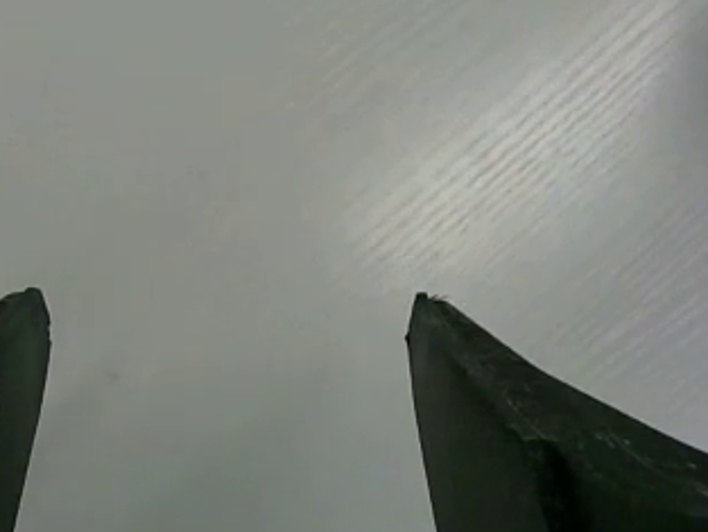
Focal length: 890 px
how far away is point (469, 10) from point (417, 345)
A) 0.328 m
B) 0.186 m

B)

Give the depth of point (274, 481) relative to the camera.
A) 0.144 m
B) 0.072 m
C) 0.286 m

C)

Please determine how far apart point (571, 232) and point (605, 288) are.
A) 0.037 m
B) 0.021 m

B)

which is deeper point (417, 345) or point (605, 288)
A) point (417, 345)
B) point (605, 288)

B)

Tell me the distance from the viewpoint to point (469, 10).
A) 0.299 m
B) 0.166 m

A)

Tell me the distance from the viewpoint to point (152, 261).
A) 0.289 m
B) 0.132 m

A)

